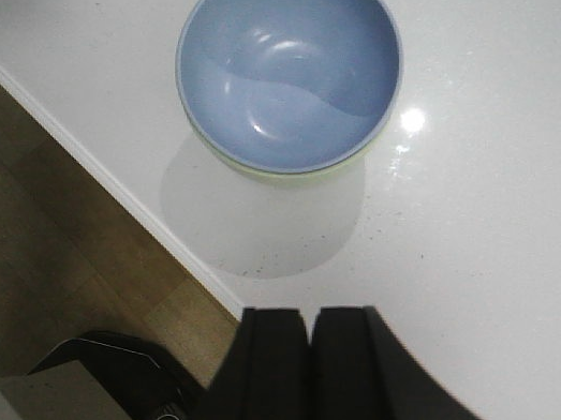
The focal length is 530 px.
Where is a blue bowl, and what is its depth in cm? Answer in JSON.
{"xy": [288, 48], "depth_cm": 37.1}
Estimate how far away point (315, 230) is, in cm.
35.4
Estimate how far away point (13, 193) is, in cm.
118.2
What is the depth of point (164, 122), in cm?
38.6
